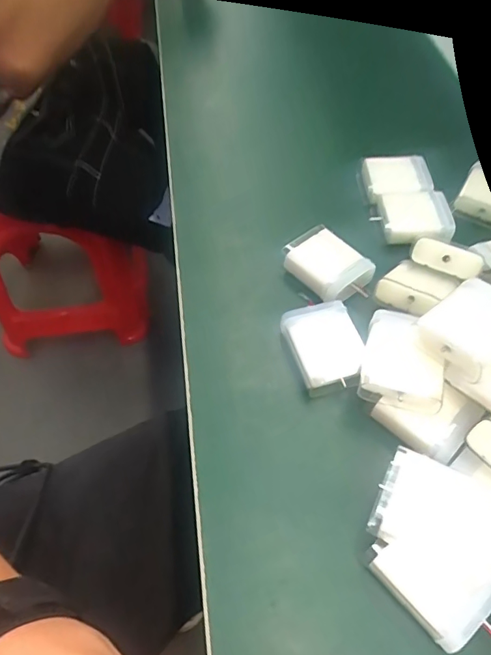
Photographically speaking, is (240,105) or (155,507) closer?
(155,507)

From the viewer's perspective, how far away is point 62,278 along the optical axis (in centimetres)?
143.7

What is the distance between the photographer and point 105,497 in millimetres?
404

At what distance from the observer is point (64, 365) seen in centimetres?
119.0

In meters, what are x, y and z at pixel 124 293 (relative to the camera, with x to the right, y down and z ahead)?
(-0.260, -0.074, 1.050)

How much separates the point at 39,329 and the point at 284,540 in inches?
38.00

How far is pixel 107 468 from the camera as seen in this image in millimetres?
424

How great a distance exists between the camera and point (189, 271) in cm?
34.1

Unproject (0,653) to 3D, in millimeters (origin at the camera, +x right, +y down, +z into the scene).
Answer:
(-97, 129, 193)

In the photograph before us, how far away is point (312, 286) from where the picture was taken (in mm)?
320

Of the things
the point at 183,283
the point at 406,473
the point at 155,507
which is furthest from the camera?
the point at 155,507

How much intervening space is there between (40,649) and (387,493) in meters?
0.16

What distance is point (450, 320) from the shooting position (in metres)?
0.26

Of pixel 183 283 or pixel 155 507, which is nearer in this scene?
pixel 183 283

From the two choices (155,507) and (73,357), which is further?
(73,357)

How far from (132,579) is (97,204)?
1.782 ft

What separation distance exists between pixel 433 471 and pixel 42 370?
1.14m

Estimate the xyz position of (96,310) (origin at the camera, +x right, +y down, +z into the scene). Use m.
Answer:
(-0.330, -0.038, 1.081)

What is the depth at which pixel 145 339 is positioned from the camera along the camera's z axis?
114.5cm

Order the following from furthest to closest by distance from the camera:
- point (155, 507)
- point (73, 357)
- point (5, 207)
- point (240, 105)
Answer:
point (73, 357) > point (5, 207) > point (240, 105) > point (155, 507)

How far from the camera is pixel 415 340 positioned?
26.8 centimetres

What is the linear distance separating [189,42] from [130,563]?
62.4cm

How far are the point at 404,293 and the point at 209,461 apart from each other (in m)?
0.15
